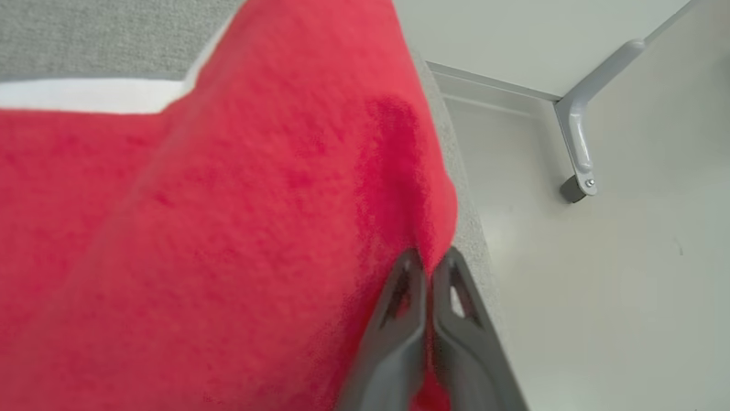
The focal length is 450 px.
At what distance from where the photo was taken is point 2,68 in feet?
0.534

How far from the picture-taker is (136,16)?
198mm

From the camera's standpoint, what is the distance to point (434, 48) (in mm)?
724

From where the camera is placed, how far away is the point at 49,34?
0.177 metres

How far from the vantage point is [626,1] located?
0.614 m

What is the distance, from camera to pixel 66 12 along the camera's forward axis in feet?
0.604
